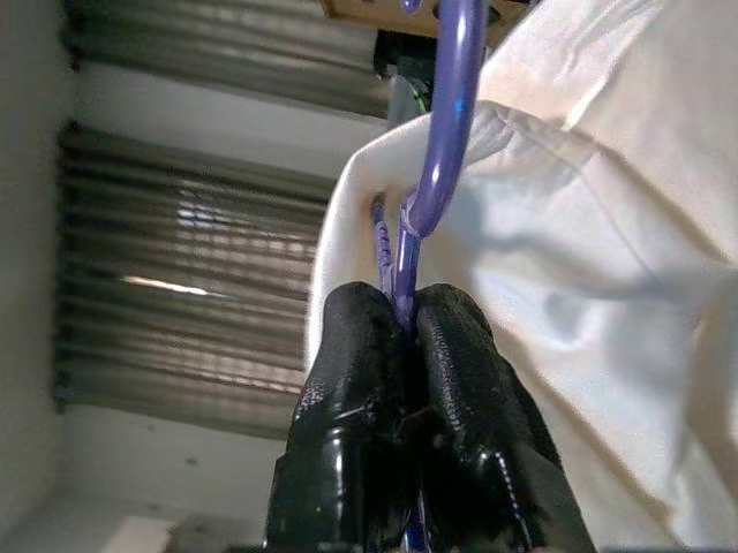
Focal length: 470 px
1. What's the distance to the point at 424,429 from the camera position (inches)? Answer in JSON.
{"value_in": 2.5}
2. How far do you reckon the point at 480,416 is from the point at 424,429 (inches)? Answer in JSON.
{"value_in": 0.3}
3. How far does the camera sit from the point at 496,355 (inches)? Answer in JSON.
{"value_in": 2.8}
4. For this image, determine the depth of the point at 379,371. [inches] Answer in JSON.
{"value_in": 2.6}
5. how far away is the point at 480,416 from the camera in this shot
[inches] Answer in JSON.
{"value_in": 2.4}
